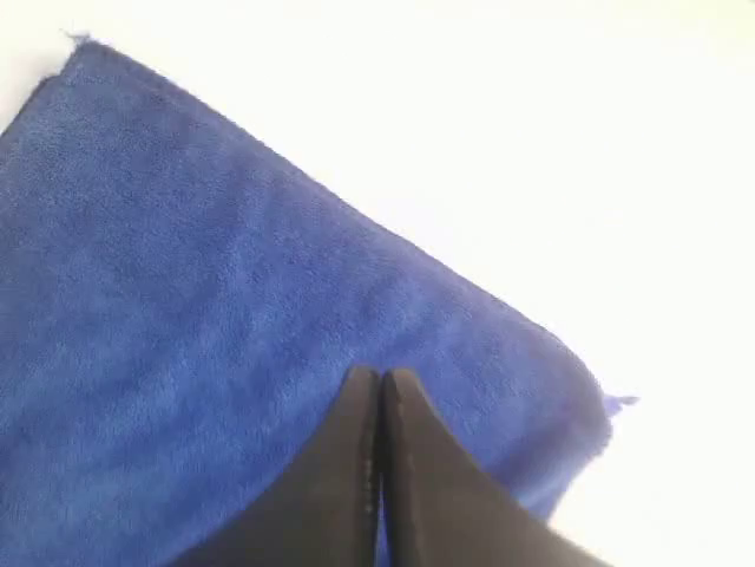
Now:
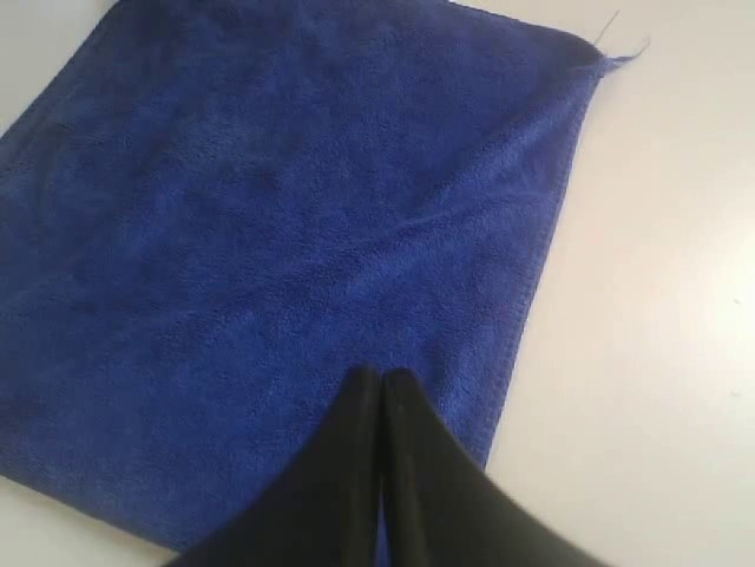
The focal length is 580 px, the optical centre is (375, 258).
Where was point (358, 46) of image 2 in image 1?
[305, 336]
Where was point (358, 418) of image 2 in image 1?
on the gripper
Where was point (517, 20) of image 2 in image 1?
[521, 307]
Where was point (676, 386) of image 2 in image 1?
out of view
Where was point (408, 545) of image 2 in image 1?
on the gripper
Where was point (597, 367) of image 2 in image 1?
out of view
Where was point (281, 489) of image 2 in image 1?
on the gripper
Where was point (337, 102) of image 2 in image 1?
[258, 440]
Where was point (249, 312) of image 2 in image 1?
out of view
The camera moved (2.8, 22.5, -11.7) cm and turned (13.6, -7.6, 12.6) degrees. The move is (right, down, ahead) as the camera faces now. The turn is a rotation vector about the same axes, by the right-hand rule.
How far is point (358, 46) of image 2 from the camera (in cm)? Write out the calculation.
Same point in image 1: (305, 336)
Lens distortion: small
With the camera's turn undone = (305, 336) rotated by (-13.6, 7.6, -12.6) degrees = (416, 488)
Shift in y = 488 - 46 = 442 px
Pixels from centre = 488 - 258 = 230 px
Depth = (focal length · move down - pixels from centre · move ahead) / shift = (580 · 22.5 - 230 · (-11.7)) / 442 = (13050 - (-2691)) / 442 = 15741 / 442 = 35.6 cm
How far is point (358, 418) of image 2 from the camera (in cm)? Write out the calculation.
Same point in image 1: it moves with the camera, so can't triangulate
Depth ≈ 9.3 cm
